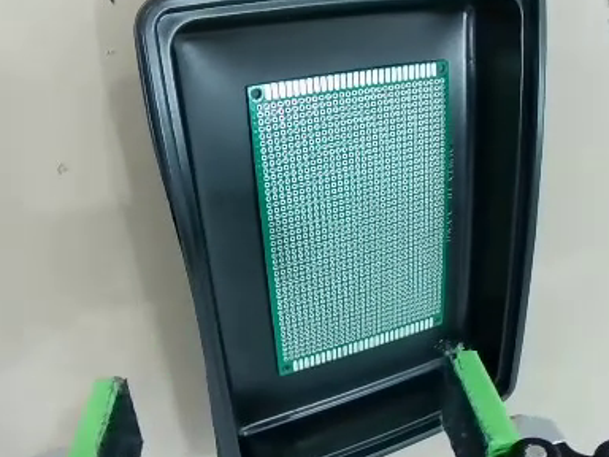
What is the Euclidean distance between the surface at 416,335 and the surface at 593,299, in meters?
0.129 metres

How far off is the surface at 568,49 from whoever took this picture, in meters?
0.230 metres

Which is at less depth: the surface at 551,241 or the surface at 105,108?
the surface at 105,108

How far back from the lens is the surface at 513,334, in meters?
0.239 metres

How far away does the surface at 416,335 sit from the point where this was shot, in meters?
0.250 metres

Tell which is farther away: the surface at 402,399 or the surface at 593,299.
the surface at 593,299

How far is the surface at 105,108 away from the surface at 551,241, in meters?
0.214 metres

